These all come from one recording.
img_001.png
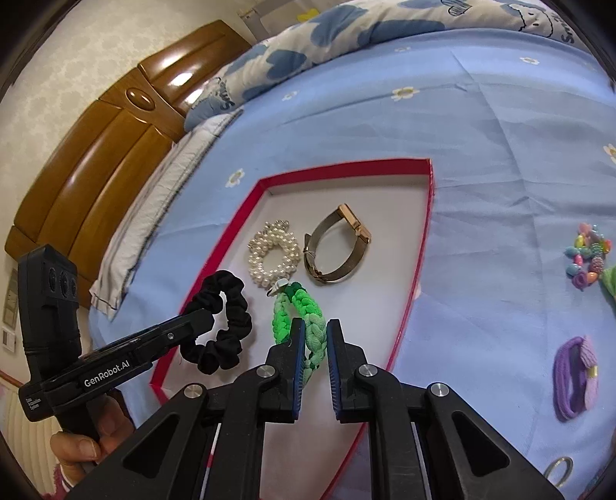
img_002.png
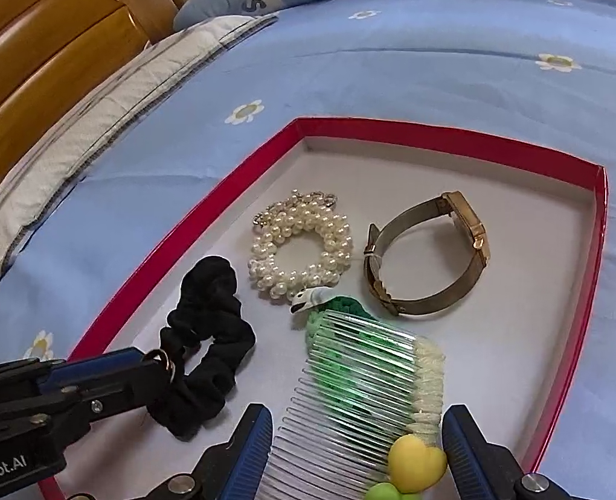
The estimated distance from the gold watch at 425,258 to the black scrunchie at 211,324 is 4.2 in.
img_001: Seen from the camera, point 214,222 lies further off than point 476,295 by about 8.6 in.
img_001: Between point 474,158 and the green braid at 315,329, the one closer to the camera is the green braid at 315,329.
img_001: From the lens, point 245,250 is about 10.3 in away.
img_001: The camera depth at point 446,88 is 9.1 in.
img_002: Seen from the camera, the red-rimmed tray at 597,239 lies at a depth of 4.8 in.
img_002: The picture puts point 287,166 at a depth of 10.6 in.
